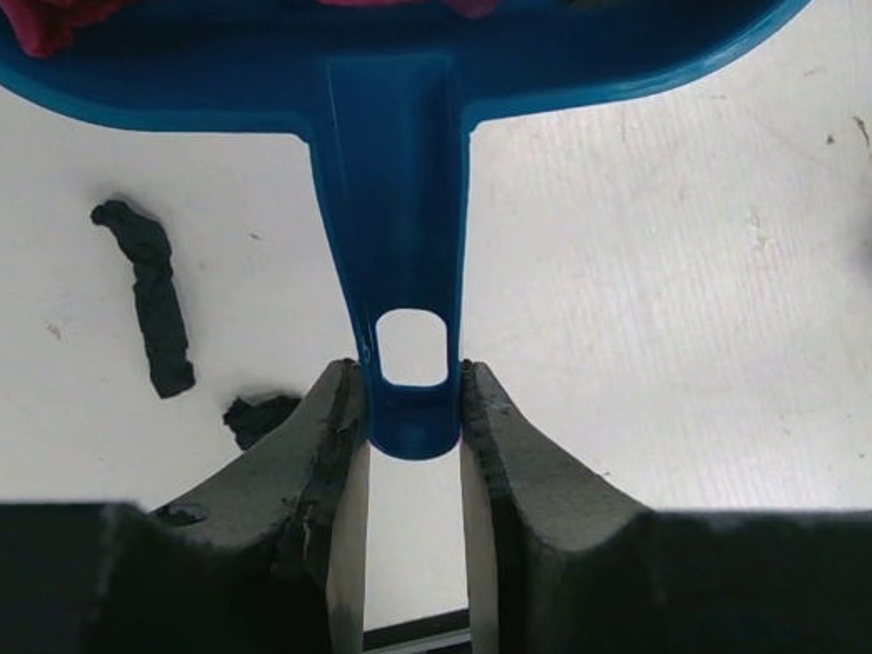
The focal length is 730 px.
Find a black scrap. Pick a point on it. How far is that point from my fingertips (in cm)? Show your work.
Where the fingertips would meet: at (419, 376), depth ≈ 14.9 cm
Black scrap: at (139, 232), depth ≈ 37.9 cm
Ahead = object depth - fingertip depth = 37.9 - 14.9 = 23.0 cm
Right of the fingertips ≈ -14.9 cm
Down from the fingertips ≈ -4.6 cm
Total distance = √(ahead² + right² + down²) = √(23.0² + (-14.9)² + (-4.6)²) = 27.8 cm
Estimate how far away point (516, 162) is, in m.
0.378
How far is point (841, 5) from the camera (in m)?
0.349
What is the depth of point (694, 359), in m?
0.409
